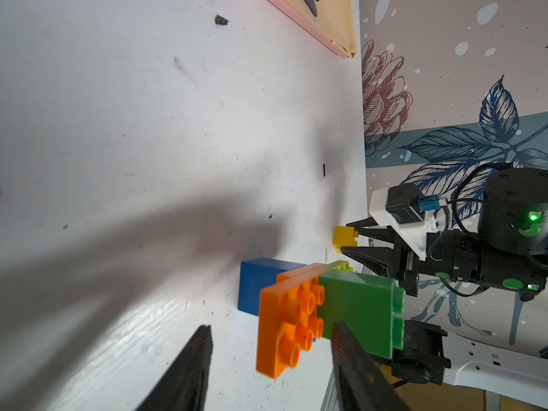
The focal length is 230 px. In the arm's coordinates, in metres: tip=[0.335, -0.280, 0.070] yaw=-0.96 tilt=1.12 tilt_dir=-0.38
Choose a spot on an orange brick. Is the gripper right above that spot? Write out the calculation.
Orange brick: pixel (283, 320)
Where the gripper would land: (269, 332)
Gap right in the image ≈ 0.004 m
Gap up in the image ≈ 0.004 m
Image right, in the arm's axes = (cos(yaw), sin(yaw)) = (cos(-0.96), sin(-0.96)) = (0.574, -0.819)
Image up, in the arm's axes = (-sin(yaw), cos(yaw)) = (0.819, 0.574)
Move = gap right × image right + gap up × image up = 0.004 × (0.574, -0.819) + 0.004 × (0.819, 0.574) = (0.006, -0.001) m
Goal = tip + move = (0.335, -0.280) + (0.006, -0.001) = (0.341, -0.281) m
Distance to move = √(0.006² + (-0.001)²) = 0.006 m
Lined up (within 0.02 m)? 0.006 < 0.02, so yes
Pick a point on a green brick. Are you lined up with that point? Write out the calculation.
Green brick: pixel (357, 311)
Where the gripper would land: (269, 332)
Gap right in the image ≈ 0.042 m
Gap up in the image ≈ -0.001 m
Image right, in the arm's axes = (cos(yaw), sin(yaw)) = (cos(-0.96), sin(-0.96)) = (0.574, -0.819)
Image up, in the arm's axes = (-sin(yaw), cos(yaw)) = (0.819, 0.574)
Move = gap right × image right + gap up × image up = 0.042 × (0.574, -0.819) + (-0.001) × (0.819, 0.574) = (0.023, -0.035) m
Goal = tip + move = (0.335, -0.280) + (0.023, -0.035) = (0.358, -0.315) m
Distance to move = √(0.023² + (-0.035)²) = 0.042 m
Lined up (within 0.02 m)? 0.042 ≥ 0.02, so no
